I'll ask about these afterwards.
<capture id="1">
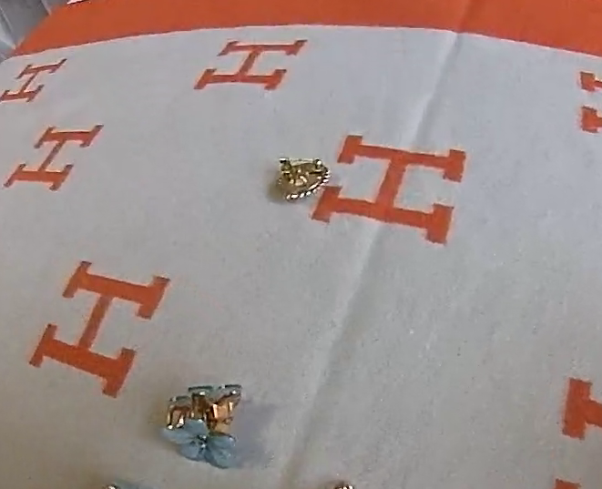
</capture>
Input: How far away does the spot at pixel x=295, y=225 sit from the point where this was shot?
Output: Roughly 0.188 meters.
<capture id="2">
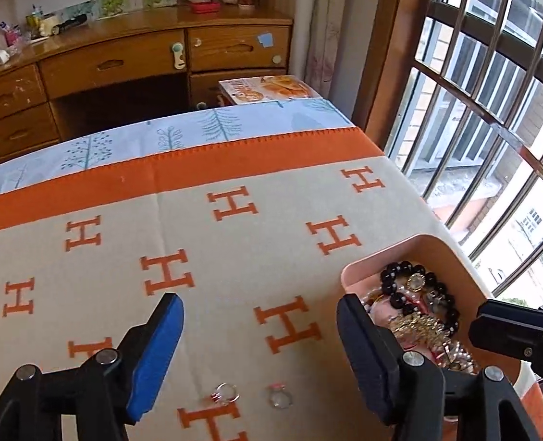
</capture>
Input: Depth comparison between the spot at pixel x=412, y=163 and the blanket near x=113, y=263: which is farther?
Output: The spot at pixel x=412, y=163.
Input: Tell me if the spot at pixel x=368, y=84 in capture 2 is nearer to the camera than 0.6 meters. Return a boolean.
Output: False
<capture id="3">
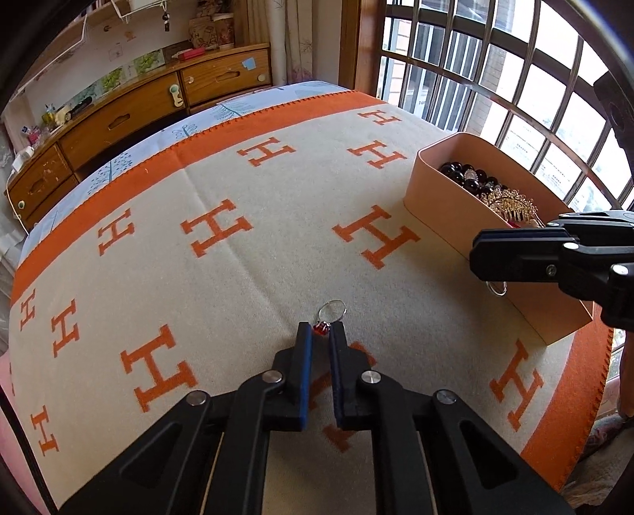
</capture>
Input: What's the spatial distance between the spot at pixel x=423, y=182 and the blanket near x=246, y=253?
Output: approx 0.134 meters
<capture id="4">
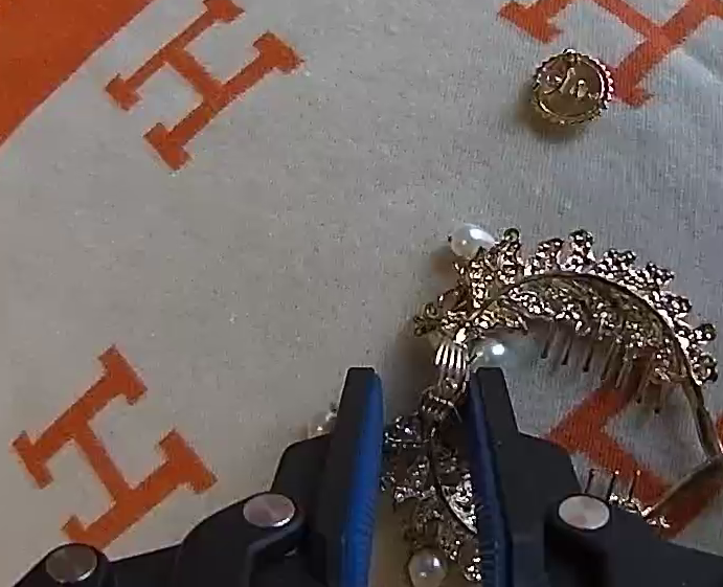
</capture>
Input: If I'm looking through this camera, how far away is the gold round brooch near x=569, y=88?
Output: That's 0.138 meters.
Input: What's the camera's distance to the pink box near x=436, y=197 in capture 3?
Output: 0.153 meters, roughly.
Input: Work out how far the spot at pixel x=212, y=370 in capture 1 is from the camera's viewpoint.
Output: Looks like 0.160 meters.
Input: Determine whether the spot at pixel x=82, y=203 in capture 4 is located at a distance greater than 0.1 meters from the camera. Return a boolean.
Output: True
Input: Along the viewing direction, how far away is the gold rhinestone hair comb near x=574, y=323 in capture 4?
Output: That's 0.129 meters.
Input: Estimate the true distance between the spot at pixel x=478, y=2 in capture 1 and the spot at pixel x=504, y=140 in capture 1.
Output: Straight line: 0.119 meters.
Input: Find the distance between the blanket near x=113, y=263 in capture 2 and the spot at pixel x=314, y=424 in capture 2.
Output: approx 0.236 meters
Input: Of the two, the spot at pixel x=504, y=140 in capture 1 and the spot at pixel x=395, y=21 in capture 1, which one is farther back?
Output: The spot at pixel x=395, y=21 in capture 1 is deeper.
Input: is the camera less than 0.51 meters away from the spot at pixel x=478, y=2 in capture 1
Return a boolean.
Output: True
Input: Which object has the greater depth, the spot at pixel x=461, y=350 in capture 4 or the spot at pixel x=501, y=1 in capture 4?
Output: The spot at pixel x=501, y=1 in capture 4.
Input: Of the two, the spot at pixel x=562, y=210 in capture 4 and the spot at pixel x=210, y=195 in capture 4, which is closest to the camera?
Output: That would be the spot at pixel x=562, y=210 in capture 4.
